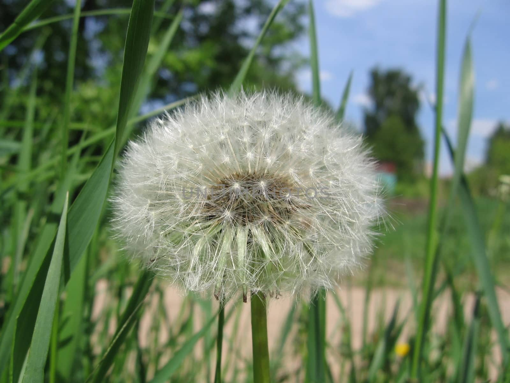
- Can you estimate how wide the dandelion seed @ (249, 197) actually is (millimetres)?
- 48 mm
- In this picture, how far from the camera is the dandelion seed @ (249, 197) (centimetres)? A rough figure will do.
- 10 cm
